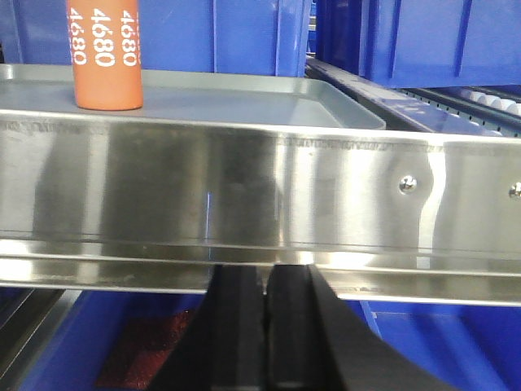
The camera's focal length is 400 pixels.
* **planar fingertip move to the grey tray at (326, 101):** Right: 7 cm, up: 0 cm.
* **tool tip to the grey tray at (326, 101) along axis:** 29 cm.
